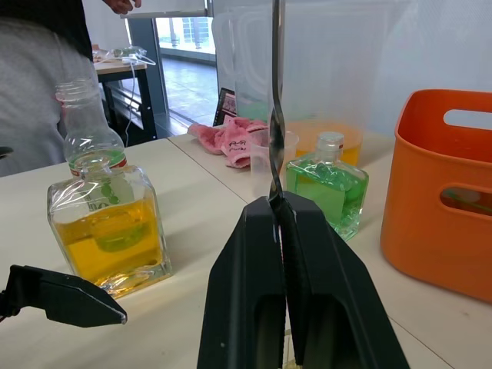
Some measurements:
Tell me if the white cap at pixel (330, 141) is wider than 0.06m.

no

